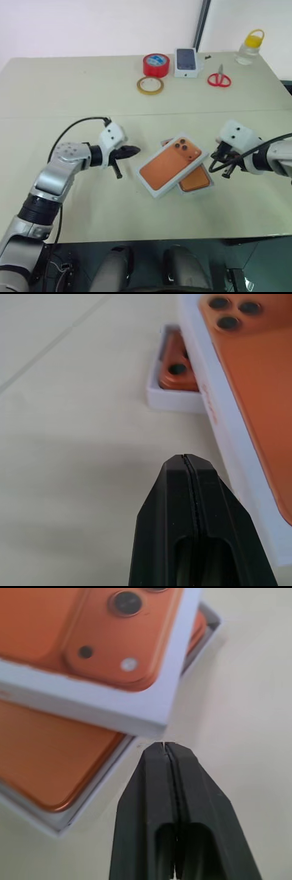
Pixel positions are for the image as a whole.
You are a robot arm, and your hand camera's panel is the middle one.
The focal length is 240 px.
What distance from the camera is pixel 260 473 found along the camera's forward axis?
3.72 inches

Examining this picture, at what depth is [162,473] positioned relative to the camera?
7.9 centimetres

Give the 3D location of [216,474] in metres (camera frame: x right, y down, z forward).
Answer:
(0.022, 0.011, 0.074)

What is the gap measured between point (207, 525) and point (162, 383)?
0.133 m

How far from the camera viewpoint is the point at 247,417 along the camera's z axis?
108mm

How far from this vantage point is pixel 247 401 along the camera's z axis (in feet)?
0.364

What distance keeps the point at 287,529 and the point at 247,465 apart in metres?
0.028

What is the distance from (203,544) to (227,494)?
1.7 centimetres

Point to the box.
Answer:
(170,397)

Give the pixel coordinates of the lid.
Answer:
(283, 415)

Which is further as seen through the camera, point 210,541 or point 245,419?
point 245,419

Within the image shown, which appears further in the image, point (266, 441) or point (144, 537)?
point (266, 441)

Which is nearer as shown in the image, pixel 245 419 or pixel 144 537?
pixel 144 537

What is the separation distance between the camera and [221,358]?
124 millimetres

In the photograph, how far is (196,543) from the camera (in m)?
0.057

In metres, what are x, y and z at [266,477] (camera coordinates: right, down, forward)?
(0.049, 0.016, 0.095)

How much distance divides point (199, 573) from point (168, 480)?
26 millimetres

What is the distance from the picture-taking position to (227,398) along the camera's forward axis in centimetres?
11.5

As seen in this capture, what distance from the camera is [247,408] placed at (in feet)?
0.355
